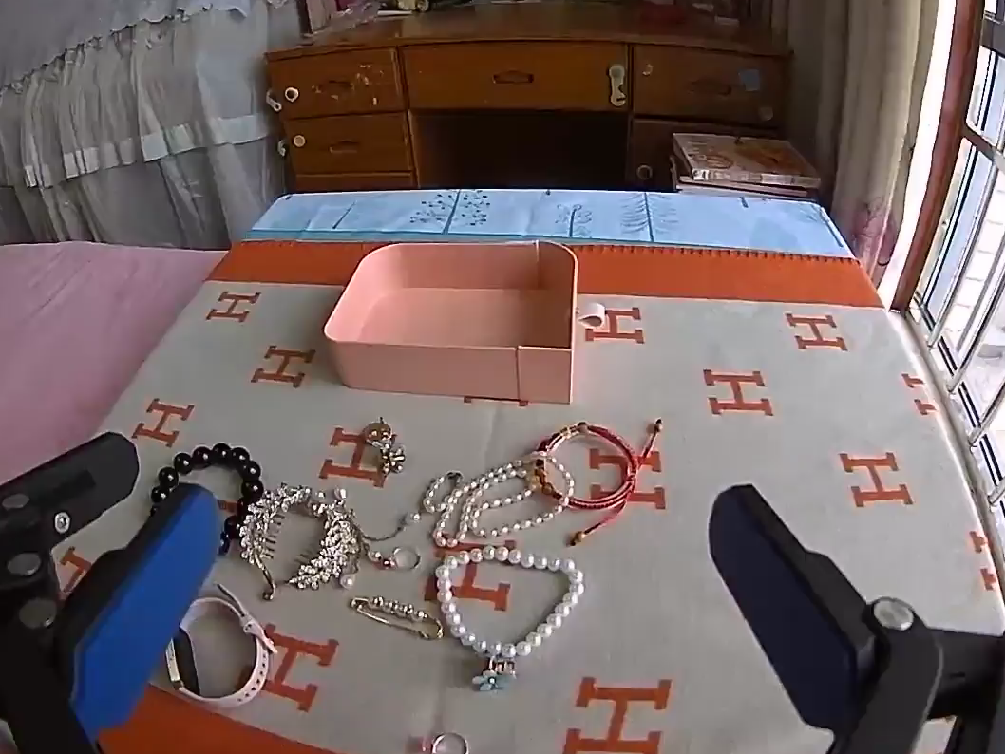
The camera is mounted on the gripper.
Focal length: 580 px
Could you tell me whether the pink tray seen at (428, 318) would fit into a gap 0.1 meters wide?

nope

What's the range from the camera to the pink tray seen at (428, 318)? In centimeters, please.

Looks like 47.7 centimeters.

